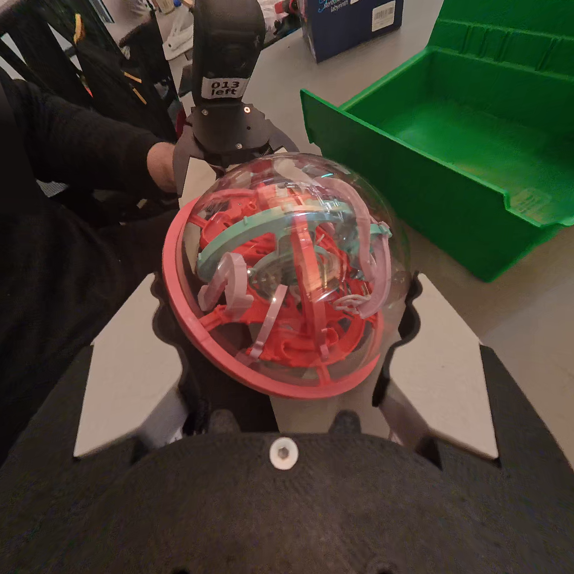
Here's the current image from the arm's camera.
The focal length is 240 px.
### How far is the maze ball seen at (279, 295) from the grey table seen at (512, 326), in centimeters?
21.4

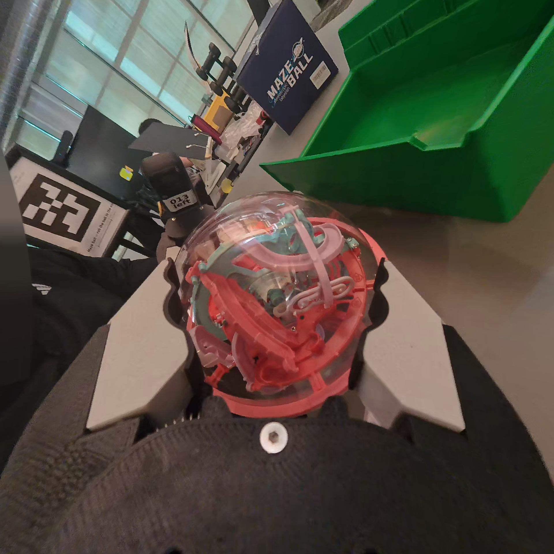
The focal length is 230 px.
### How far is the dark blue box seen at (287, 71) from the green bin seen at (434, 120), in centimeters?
40.0

